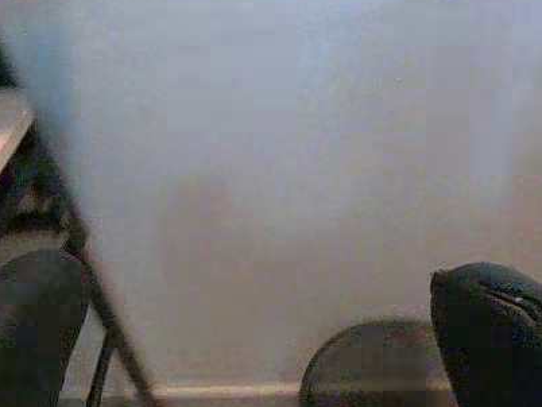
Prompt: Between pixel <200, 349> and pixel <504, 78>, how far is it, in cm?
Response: 55.9

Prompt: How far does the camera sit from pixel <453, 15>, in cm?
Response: 51.2

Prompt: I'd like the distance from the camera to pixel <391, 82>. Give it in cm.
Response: 55.6

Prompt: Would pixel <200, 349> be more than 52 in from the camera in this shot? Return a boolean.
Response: False

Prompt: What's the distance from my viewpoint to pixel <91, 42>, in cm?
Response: 52.0

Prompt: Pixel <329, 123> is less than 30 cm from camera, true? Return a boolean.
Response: False

